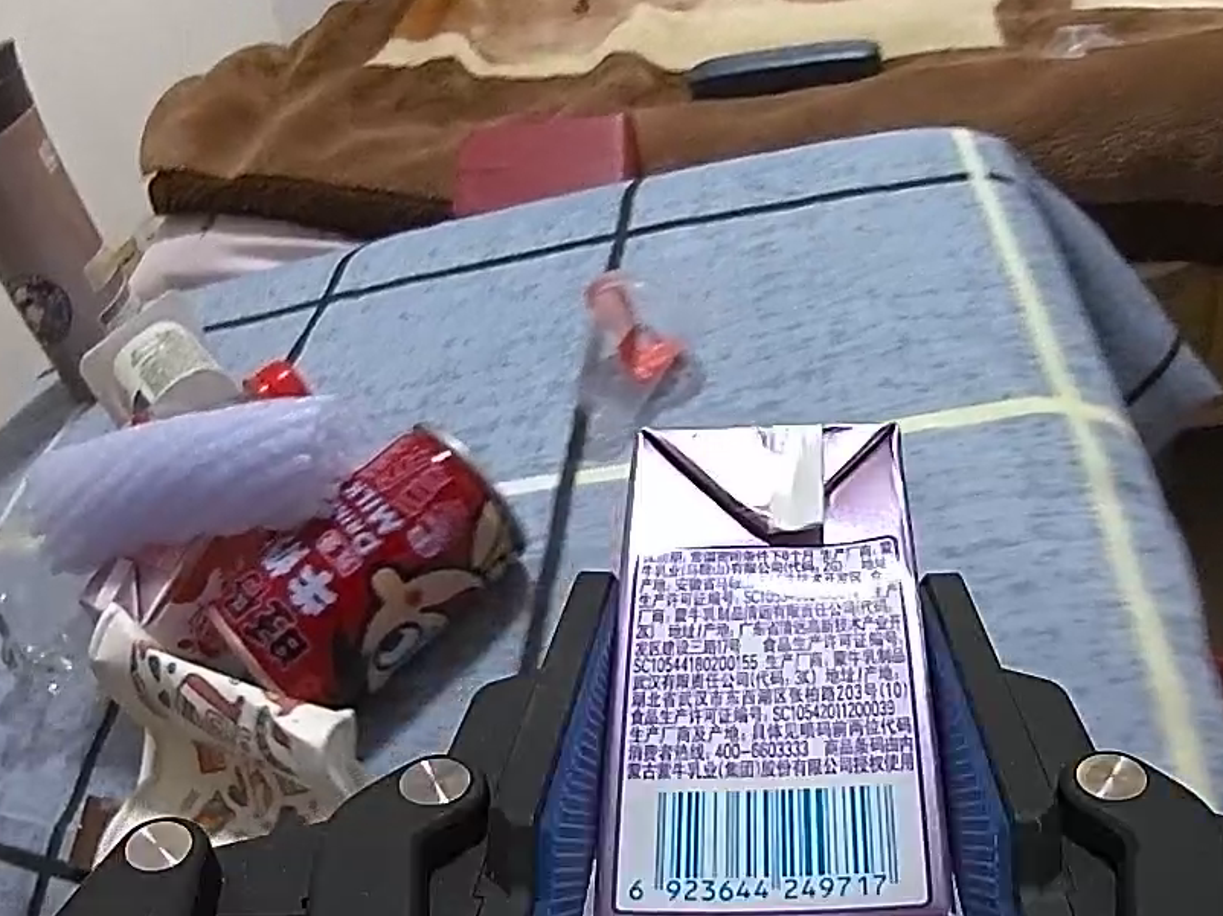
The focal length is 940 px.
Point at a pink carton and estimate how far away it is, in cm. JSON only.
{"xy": [775, 828], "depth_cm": 8.7}
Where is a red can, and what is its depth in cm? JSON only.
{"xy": [351, 595], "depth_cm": 21.9}
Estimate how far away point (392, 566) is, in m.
0.227
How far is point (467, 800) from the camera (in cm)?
7.3
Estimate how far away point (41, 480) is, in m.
0.222
